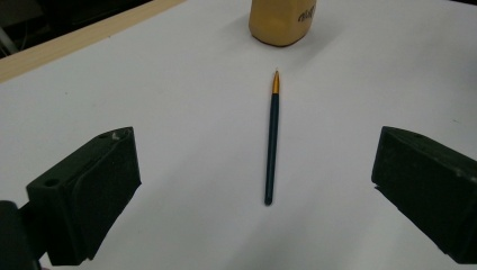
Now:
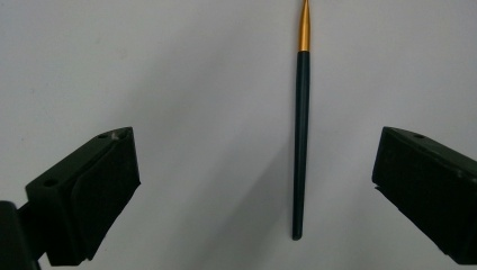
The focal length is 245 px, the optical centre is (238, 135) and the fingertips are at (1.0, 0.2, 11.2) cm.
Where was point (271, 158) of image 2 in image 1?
[250, 152]
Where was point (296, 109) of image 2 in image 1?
[270, 123]
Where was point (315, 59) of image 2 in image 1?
[284, 99]
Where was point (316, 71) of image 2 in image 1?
[284, 106]
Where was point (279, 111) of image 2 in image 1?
[258, 126]
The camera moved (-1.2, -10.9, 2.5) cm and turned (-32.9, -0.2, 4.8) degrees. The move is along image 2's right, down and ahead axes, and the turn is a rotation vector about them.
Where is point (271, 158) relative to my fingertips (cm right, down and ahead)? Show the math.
Match in image 1: (250, 152)
Lens distortion: small
With the camera's turn undone = (250, 152) rotated by (32.9, 0.2, -4.8) degrees = (248, -2)
Parallax in y = -2 - 158 = -160 px
Pixels from centre = -2 - 135 = -137 px
Depth = (focal length · move down - pixels from centre · move ahead) / parallax = (245 · (-10.9) - (-137) · 2.5) / (-160) = (-2670.5 - (-342.5)) / (-160) = -2328 / (-160) = 14.6 cm
Right of the camera = (x - centre x) · depth / focal length = (271 - 238) · 14.6 / 245 = 2.0 cm
Down from the camera = (y - centre y) · depth / focal length = (158 - 135) · 14.6 / 245 = 1.4 cm
Offset = (right, down, depth) - fingertips = (2.0, 1.4, 14.6) - (1.0, 0.2, 11.2) = (1.0, 1.2, 3.4) cm
Would the fingertips close on that exact spot? no
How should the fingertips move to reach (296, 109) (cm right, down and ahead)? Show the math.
Match in image 1: (270, 123)
Lens distortion: small
With the camera's turn undone = (270, 123) rotated by (32.9, 0.2, -4.8) degrees = (270, -45)
Parallax in y = -45 - 109 = -154 px
Pixels from centre = -45 - 135 = -180 px
Depth = (focal length · move down - pixels from centre · move ahead) / parallax = (245 · (-10.9) - (-180) · 2.5) / (-154) = (-2670.5 - (-450)) / (-154) = -2220.5 / (-154) = 14.4 cm
Right of the camera = (x - centre x) · depth / focal length = (296 - 238) · 14.4 / 245 = 3.4 cm
Down from the camera = (y - centre y) · depth / focal length = (109 - 135) · 14.4 / 245 = -1.5 cm
Offset = (right, down, depth) - fingertips = (3.4, -1.5, 14.4) - (1.0, 0.2, 11.2) = (2.4, -1.7, 3.2) cm
Would the fingertips close on that exact spot? no
